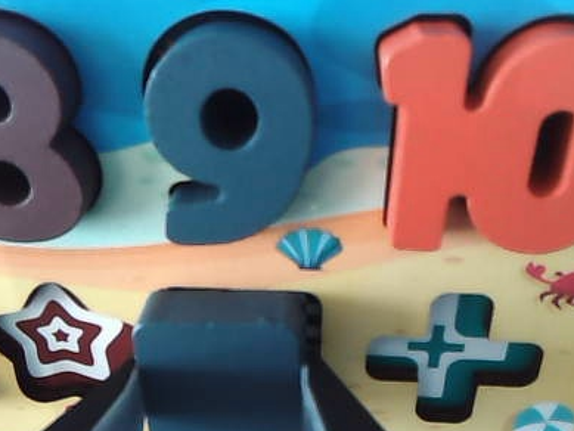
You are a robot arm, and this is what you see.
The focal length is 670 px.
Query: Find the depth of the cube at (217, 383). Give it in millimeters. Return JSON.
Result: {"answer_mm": 119}
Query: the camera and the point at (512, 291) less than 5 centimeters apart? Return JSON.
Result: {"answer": false}
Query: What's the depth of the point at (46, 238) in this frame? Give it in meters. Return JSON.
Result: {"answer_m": 0.123}
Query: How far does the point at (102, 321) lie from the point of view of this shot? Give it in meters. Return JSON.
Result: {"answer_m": 0.144}
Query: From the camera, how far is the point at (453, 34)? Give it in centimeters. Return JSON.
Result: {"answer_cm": 10.3}
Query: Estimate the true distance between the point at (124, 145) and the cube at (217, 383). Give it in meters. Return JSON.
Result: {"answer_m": 0.046}
